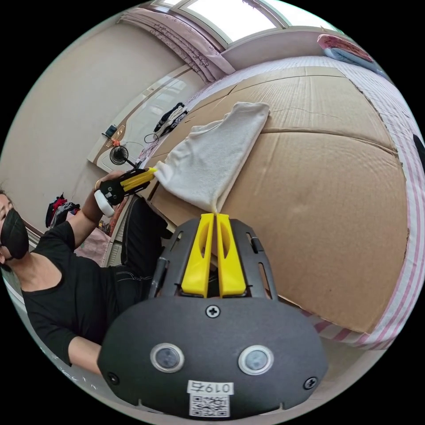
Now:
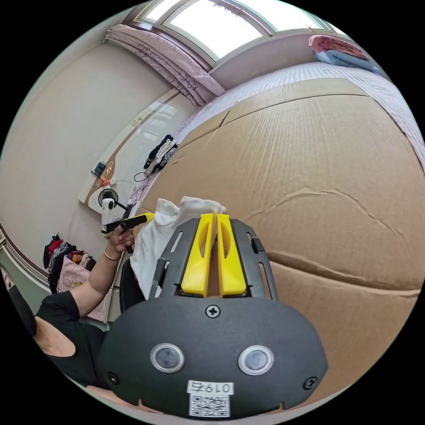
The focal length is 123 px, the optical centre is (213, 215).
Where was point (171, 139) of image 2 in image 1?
[182, 106]
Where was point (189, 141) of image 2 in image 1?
[198, 107]
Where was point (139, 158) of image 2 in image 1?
[149, 124]
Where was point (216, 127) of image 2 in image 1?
[225, 95]
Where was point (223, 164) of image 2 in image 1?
[229, 111]
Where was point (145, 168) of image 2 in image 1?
[156, 131]
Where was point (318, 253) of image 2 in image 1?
[278, 126]
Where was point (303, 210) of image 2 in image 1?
[272, 116]
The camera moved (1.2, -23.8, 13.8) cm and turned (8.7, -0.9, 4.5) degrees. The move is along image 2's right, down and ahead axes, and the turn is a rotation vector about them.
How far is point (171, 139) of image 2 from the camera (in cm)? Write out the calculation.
Match in image 1: (182, 106)
Lens distortion: too large to triangulate
Depth by eye ≈ 104.8 cm
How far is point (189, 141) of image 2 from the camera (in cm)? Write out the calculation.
Match in image 1: (198, 107)
Lens distortion: too large to triangulate
Depth by eye ≈ 83.7 cm
